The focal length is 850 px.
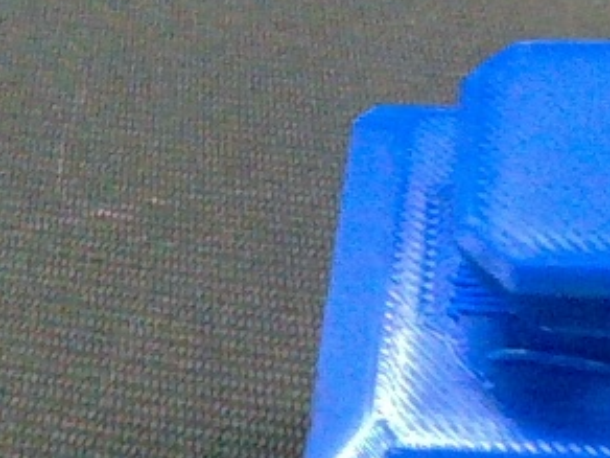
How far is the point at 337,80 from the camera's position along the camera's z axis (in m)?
0.190

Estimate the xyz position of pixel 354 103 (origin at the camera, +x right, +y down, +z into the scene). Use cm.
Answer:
(1.1, -2.6, 18.4)

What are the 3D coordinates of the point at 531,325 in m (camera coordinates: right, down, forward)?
(0.018, 0.007, 0.064)

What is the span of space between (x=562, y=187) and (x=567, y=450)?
2.0 cm

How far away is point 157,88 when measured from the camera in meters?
0.196

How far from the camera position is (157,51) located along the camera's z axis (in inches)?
8.02

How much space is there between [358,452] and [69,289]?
109 mm

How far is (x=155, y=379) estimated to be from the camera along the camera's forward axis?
14.8 cm

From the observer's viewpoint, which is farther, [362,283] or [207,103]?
[207,103]

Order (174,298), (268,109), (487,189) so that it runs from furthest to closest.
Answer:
1. (268,109)
2. (174,298)
3. (487,189)

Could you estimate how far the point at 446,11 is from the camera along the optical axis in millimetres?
199

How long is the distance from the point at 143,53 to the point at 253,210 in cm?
5.6

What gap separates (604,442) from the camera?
0.200 feet

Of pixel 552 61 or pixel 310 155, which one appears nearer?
pixel 552 61

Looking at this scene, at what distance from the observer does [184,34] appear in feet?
0.677

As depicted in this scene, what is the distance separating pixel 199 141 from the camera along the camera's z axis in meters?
0.183

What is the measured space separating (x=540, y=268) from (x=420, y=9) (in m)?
0.155

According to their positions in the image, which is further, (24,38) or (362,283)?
(24,38)

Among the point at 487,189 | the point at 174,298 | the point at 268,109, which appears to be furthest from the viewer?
the point at 268,109

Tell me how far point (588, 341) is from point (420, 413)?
1.4 cm

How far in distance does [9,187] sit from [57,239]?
0.76 inches

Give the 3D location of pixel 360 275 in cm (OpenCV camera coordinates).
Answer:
(0.5, 0.4, 7.6)

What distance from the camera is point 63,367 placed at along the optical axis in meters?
0.153
